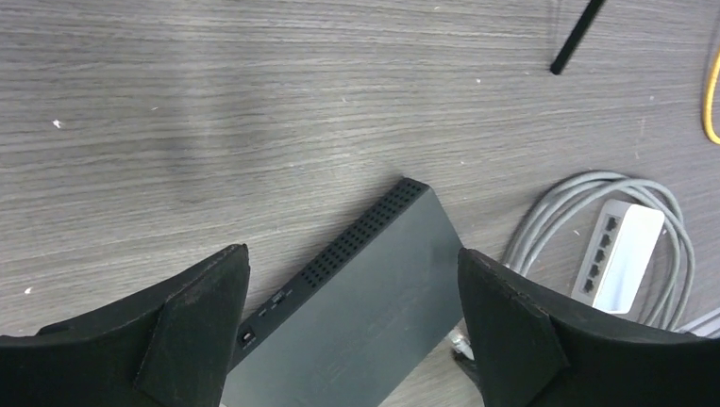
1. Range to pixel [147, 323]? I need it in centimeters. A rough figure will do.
8 cm.
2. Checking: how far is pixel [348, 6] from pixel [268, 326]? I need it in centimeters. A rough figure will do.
17 cm.
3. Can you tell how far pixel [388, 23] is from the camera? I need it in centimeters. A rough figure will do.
22 cm.
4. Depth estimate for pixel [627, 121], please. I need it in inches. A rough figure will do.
14 in.
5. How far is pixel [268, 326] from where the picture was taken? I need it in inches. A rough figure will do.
8 in.
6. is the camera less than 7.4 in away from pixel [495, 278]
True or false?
True.
